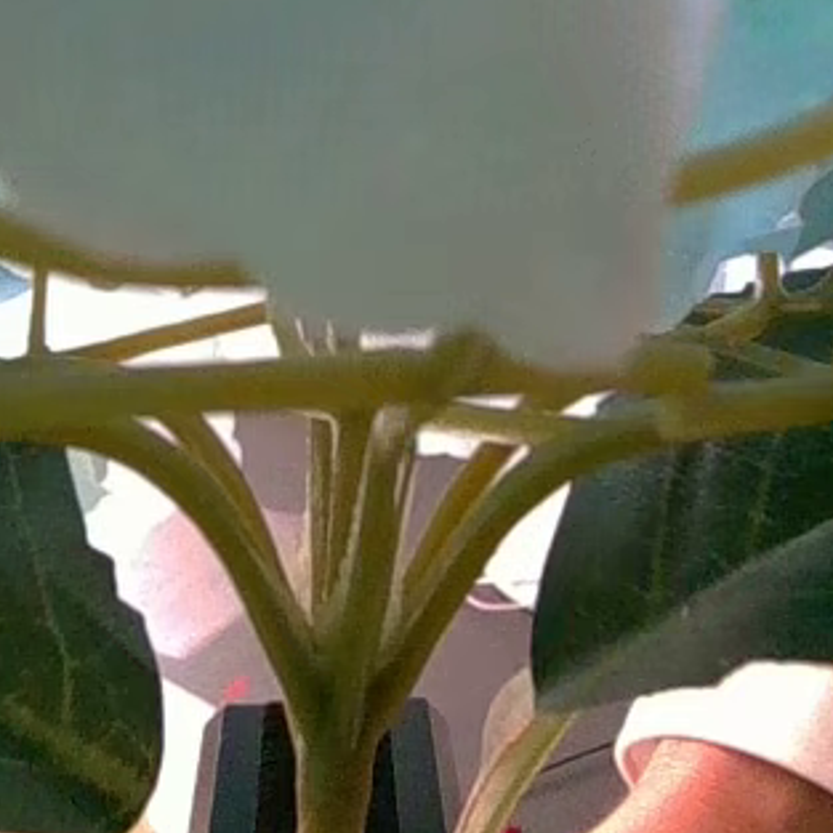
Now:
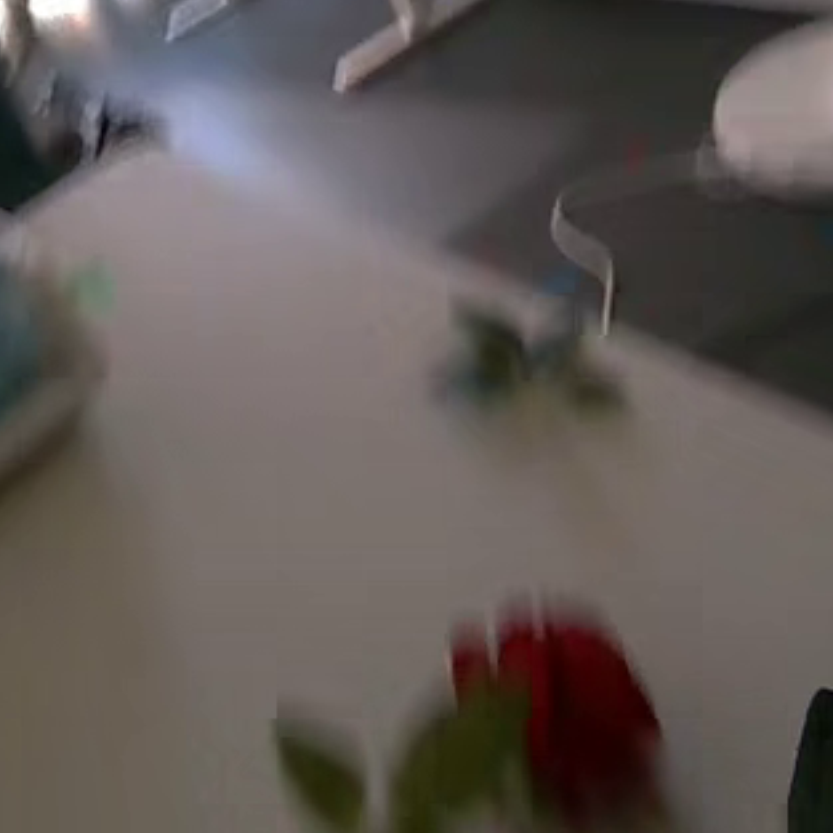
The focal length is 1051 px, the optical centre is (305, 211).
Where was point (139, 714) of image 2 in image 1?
out of view
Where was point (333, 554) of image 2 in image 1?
out of view
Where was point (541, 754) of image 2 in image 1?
out of view
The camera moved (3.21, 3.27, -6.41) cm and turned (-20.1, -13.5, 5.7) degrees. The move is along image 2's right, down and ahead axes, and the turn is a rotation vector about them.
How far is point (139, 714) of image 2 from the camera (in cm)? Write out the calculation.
Same point in image 1: out of view, so can't triangulate
Depth by eye ~ 55.7 cm
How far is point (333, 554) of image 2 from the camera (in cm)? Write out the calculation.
Same point in image 1: out of view, so can't triangulate
Depth by eye ~ 59.7 cm
